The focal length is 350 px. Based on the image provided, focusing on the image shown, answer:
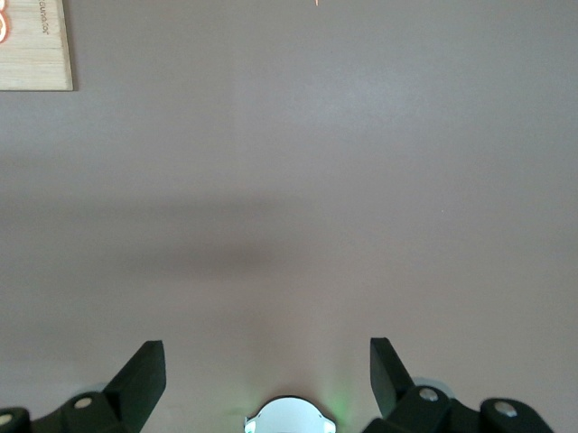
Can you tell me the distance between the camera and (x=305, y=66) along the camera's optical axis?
580mm

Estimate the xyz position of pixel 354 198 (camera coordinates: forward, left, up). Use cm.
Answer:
(62.6, -11.3, 3.6)

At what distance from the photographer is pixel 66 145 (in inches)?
24.50

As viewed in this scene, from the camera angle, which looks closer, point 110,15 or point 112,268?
point 110,15

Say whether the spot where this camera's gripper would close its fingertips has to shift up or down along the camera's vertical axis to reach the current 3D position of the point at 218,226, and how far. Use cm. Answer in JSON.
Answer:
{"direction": "up", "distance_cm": 4.3}

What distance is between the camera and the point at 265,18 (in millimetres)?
567

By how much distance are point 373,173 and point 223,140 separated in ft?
0.88

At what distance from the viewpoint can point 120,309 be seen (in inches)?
27.15

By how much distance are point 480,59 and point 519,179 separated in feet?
0.72

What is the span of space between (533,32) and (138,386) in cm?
71.6

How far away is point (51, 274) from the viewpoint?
0.68 metres

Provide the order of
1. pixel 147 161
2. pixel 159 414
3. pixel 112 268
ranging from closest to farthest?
pixel 147 161 < pixel 112 268 < pixel 159 414

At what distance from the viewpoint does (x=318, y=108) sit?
59.5 centimetres

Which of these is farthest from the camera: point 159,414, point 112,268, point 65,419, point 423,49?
point 159,414

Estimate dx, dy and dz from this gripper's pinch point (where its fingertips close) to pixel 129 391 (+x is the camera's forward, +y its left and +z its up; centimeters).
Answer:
(-4.7, 4.4, 0.1)

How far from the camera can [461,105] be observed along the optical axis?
23.04 inches

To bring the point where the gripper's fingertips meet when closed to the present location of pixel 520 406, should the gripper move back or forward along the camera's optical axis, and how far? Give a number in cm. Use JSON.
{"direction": "back", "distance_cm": 6.9}

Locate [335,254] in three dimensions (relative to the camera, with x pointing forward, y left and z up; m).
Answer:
(0.650, -0.082, -0.069)

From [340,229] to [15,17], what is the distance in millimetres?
648

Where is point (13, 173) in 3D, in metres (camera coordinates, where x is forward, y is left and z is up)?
(0.636, 0.512, 0.082)

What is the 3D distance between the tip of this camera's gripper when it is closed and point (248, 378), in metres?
0.62

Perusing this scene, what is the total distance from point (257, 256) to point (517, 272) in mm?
485

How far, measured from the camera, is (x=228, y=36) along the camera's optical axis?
574mm

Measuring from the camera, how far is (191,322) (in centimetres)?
69.1

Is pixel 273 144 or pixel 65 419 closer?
pixel 65 419

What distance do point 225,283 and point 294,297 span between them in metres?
0.14
